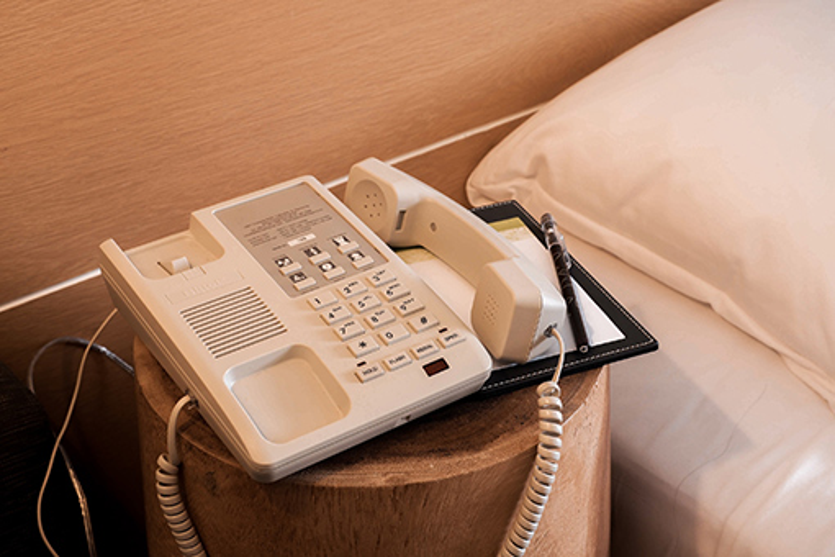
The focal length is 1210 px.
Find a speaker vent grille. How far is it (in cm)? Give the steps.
Pixel: (233, 321)
Opposite edges: (185, 321), (280, 321)
Span in pixels = 280 - 185 = 95 px
Actual span ~ 6.5 cm
Distance from the camera = focal length * actual span / span in pixels = 1210 * 6.5 / 95 = 82.8 cm
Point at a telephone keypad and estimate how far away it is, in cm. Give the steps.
Pixel: (382, 321)
Opposite edges: (315, 295), (442, 349)
Span in pixels = sqrt((442 - 315)**2 + (349 - 295)**2) = 138 px
Actual span ~ 9.6 cm
Distance from the camera = focal length * actual span / span in pixels = 1210 * 9.6 / 138 = 84.2 cm
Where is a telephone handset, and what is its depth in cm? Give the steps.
Pixel: (467, 253)
Opposite edges: (356, 164), (552, 339)
Span in pixels = sqrt((552 - 356)**2 + (339 - 164)**2) = 263 px
Actual span ~ 19.9 cm
Distance from the camera = focal length * actual span / span in pixels = 1210 * 19.9 / 263 = 91.6 cm
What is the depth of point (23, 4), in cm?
92.9
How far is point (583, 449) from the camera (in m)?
0.871
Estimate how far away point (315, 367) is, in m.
0.815
